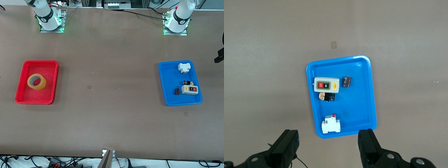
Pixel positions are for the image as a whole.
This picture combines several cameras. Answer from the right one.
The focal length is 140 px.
Estimate the camera's range to the small black cylinder at (346, 81).
[A] 0.554 meters [B] 0.978 meters
Answer: A
Confirm or deny: the white breaker at (330, 124) is wider than 0.041 meters.
[A] No [B] Yes
Answer: B
